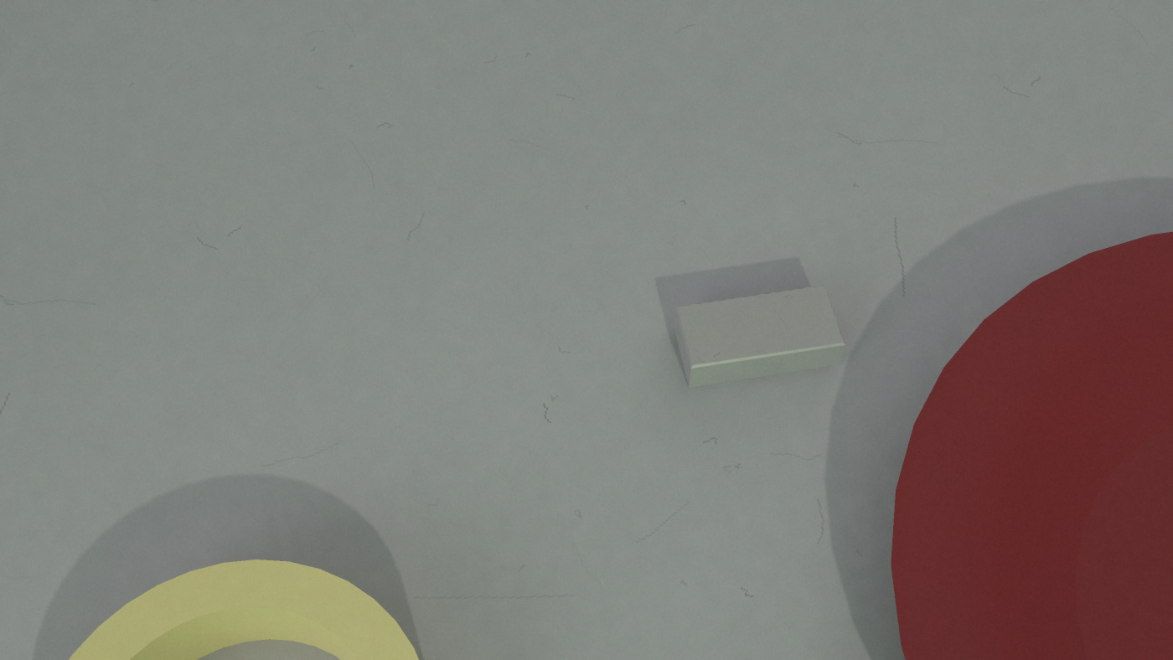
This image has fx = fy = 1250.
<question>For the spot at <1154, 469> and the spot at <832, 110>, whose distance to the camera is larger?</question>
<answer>The spot at <832, 110></answer>
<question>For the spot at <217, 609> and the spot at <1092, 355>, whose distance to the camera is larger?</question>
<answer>The spot at <1092, 355></answer>
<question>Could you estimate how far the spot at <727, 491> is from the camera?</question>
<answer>0.379 m</answer>
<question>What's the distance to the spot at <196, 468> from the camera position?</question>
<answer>0.386 m</answer>
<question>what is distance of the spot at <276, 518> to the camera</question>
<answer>0.376 m</answer>
